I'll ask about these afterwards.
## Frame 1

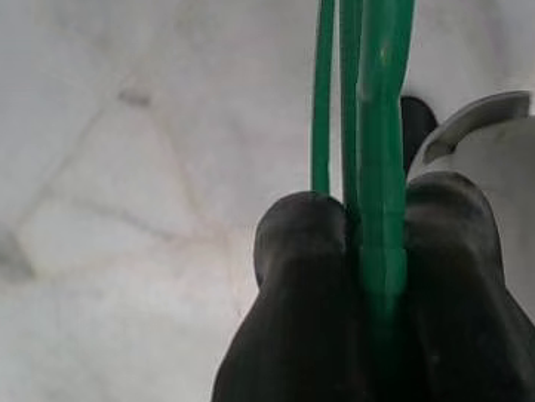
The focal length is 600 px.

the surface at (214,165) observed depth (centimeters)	61.3
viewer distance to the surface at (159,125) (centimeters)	61.2
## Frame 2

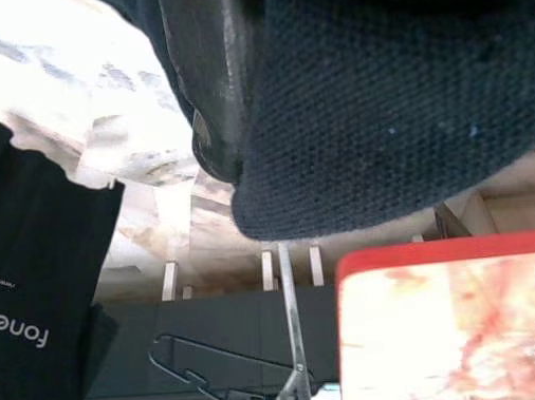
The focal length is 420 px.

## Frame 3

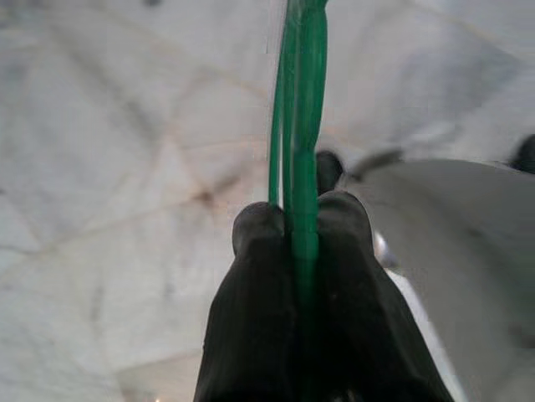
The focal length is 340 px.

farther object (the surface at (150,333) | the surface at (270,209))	surface at (150,333)
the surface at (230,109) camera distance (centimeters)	58.9
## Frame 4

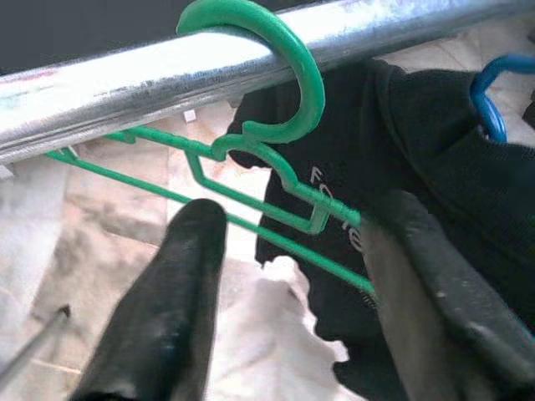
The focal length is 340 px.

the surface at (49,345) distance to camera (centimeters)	79.6
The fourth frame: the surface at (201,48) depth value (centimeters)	8.9
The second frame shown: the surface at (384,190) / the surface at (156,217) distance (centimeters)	153.6
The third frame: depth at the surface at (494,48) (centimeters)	52.8
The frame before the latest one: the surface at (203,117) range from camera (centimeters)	59.8
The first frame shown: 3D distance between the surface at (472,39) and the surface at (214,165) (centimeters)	27.9
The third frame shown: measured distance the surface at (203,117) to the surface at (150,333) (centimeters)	48.5
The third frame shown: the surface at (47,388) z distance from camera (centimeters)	83.4
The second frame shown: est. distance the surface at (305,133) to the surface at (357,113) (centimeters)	0.9
